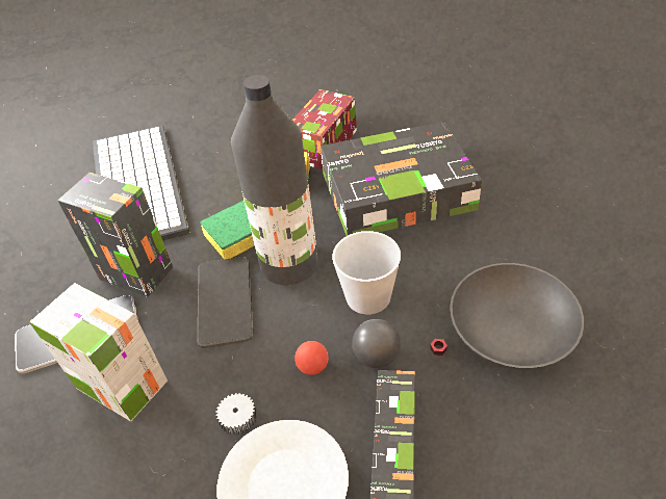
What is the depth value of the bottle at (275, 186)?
77.4 centimetres

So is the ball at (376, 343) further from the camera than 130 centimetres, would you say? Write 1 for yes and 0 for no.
0

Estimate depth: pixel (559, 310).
81.7 centimetres

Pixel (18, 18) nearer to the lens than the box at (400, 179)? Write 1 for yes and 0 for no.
0

